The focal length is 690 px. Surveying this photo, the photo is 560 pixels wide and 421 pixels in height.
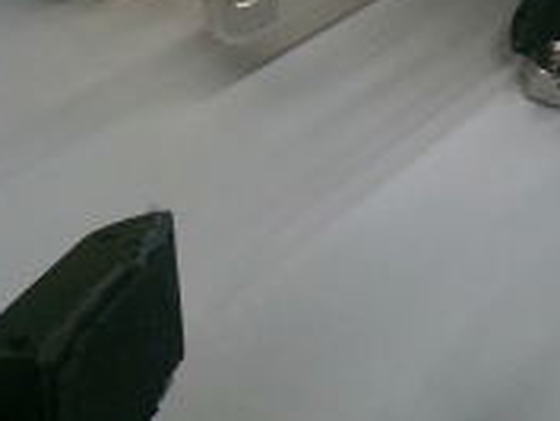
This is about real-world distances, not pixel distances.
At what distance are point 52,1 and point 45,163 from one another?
82 mm

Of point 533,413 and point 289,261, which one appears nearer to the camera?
point 533,413

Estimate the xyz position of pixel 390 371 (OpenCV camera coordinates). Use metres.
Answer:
(0.030, 0.043, 0.179)

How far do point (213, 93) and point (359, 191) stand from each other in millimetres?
66

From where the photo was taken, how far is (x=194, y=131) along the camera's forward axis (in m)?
0.23

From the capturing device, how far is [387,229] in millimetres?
205

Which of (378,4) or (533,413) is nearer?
(533,413)

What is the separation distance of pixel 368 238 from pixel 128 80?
10.6 centimetres

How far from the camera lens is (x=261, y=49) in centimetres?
25.6

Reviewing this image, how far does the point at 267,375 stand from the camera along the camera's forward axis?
0.597 ft

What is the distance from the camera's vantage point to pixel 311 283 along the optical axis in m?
0.20

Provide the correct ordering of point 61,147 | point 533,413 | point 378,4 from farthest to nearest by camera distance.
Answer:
point 378,4
point 61,147
point 533,413

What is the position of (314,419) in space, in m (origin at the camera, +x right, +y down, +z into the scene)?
(0.009, 0.053, 0.174)

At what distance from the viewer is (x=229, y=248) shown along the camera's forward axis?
206mm

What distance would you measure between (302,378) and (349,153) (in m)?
0.08

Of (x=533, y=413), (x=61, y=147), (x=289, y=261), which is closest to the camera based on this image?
(x=533, y=413)

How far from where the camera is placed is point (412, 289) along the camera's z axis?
0.19 m

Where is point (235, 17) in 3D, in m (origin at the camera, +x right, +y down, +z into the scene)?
(-0.014, -0.063, 0.228)

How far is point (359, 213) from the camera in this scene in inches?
8.25

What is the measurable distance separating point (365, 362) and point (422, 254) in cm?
3.8

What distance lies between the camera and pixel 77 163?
0.754ft

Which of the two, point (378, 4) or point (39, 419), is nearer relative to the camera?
point (39, 419)

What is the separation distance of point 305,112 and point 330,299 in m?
0.07
